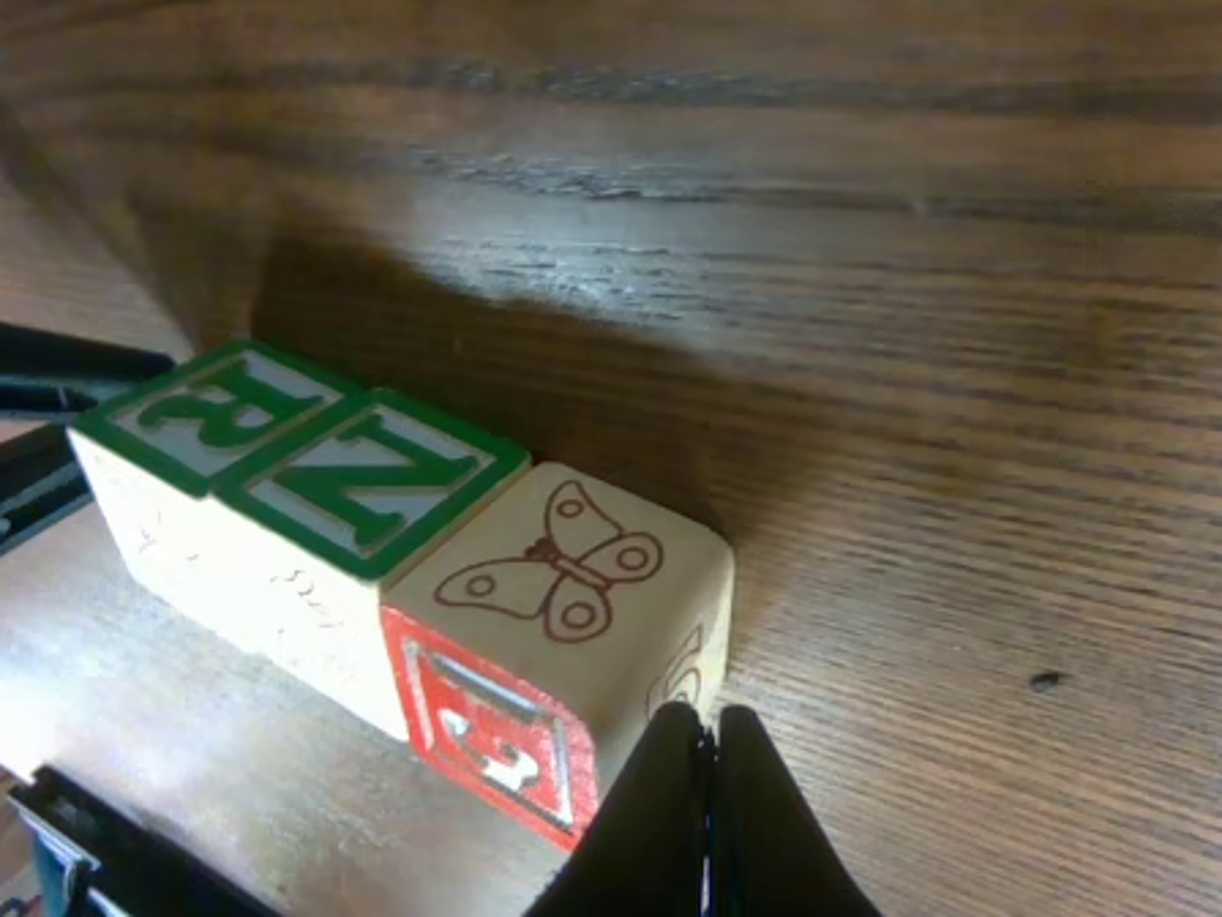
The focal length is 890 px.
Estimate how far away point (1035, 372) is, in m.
0.078
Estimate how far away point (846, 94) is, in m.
0.074
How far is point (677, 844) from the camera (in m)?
0.065
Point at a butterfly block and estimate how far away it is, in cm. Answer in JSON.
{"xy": [555, 626], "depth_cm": 9.8}
